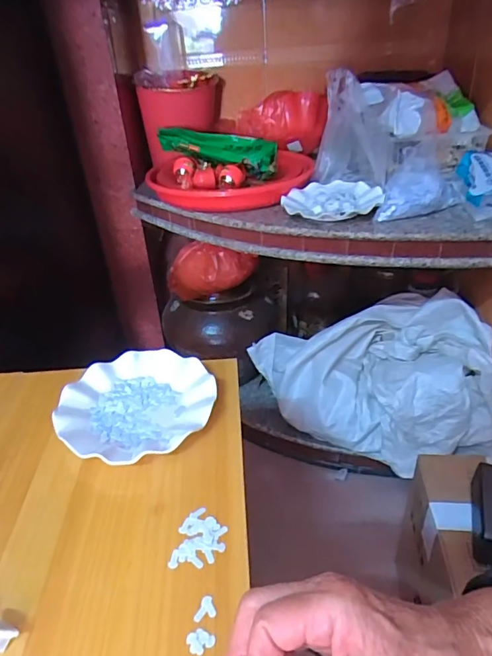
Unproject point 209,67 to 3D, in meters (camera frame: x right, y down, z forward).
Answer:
(-0.099, -0.719, 1.270)

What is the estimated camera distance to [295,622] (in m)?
0.239

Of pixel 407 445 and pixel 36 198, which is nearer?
pixel 407 445

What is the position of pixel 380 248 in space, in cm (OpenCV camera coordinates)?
(23.0, -13.5, 78.7)

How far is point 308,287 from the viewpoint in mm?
1463

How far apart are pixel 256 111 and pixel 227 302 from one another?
453mm

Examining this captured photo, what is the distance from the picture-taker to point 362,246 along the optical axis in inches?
31.17

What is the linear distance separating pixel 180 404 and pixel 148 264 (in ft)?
2.336

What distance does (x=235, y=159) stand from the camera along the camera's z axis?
3.328 ft

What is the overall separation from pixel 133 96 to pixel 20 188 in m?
0.345

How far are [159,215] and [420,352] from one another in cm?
66.2

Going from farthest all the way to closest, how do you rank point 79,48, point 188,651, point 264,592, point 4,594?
point 79,48 > point 4,594 > point 188,651 > point 264,592

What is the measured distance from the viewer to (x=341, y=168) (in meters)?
0.949

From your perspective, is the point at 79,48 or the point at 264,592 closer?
the point at 264,592

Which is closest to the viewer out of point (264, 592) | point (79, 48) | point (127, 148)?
point (264, 592)

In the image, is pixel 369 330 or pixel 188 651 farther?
pixel 369 330

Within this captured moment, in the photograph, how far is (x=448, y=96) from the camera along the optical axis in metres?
0.967

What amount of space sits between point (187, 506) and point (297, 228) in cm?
53.1

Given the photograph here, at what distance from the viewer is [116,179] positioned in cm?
108.6

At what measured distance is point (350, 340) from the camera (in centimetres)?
103.2

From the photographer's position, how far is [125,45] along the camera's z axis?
45.16 inches

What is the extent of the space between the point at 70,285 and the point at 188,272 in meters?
0.408

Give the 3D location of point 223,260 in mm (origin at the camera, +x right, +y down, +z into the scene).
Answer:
(-55, -162, 1110)
